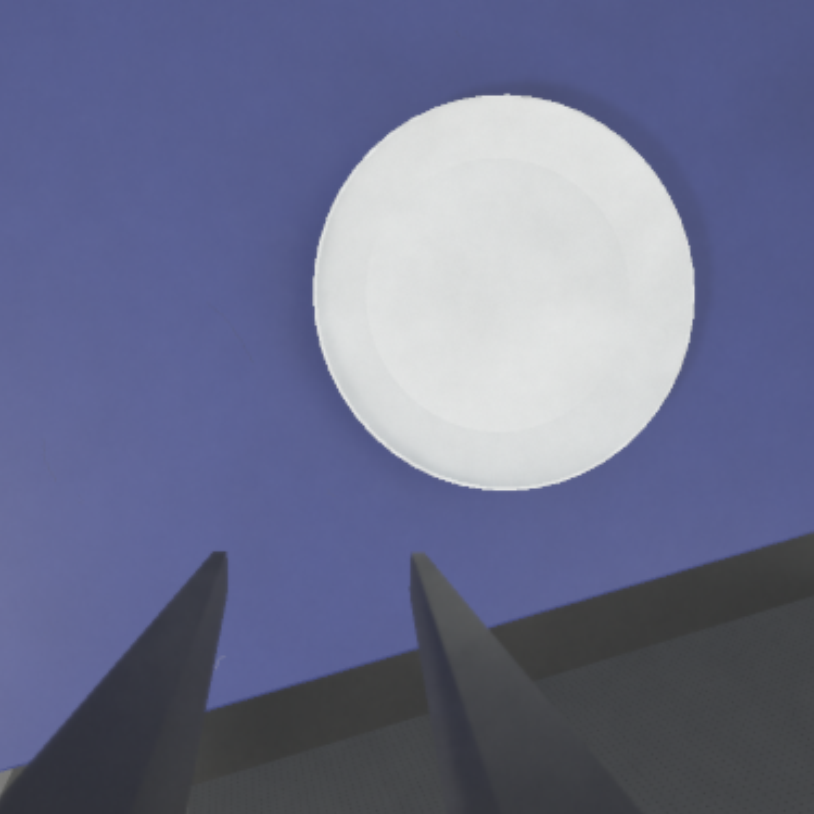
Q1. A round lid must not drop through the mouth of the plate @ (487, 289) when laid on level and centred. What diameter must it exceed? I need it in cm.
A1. about 18.0 cm

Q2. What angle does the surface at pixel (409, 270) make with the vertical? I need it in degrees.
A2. about 90°

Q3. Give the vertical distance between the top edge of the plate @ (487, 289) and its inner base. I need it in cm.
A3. about 1.3 cm

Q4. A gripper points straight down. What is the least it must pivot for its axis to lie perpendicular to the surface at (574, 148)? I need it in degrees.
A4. about 23°

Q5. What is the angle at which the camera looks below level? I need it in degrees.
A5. about 77°

